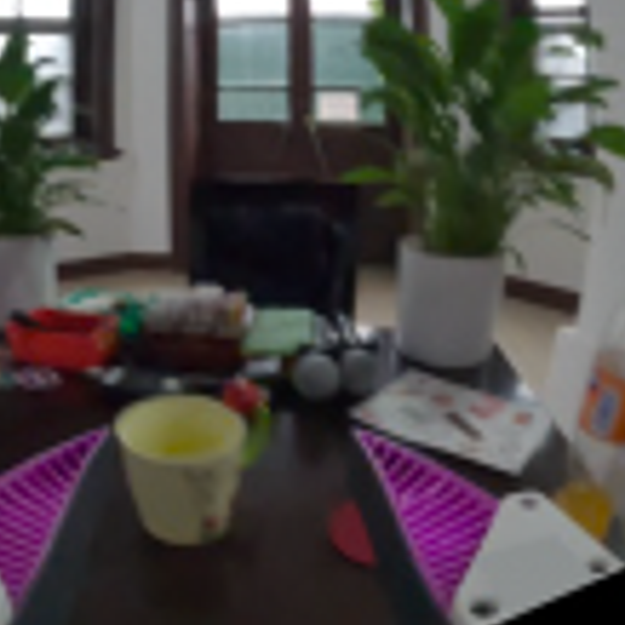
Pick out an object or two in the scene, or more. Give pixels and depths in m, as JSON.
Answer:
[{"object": "yellow-green cup", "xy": [186, 467], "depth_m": 0.288}]

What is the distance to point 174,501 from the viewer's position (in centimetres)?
30.1

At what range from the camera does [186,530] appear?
315 mm

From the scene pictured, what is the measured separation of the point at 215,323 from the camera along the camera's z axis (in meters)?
0.601

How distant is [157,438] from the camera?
325mm

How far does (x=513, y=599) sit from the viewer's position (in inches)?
2.67

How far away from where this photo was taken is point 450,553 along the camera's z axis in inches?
3.66

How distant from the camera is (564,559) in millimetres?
75

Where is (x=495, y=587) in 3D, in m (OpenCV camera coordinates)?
(0.033, 0.048, 0.072)

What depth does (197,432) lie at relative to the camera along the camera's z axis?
1.087ft
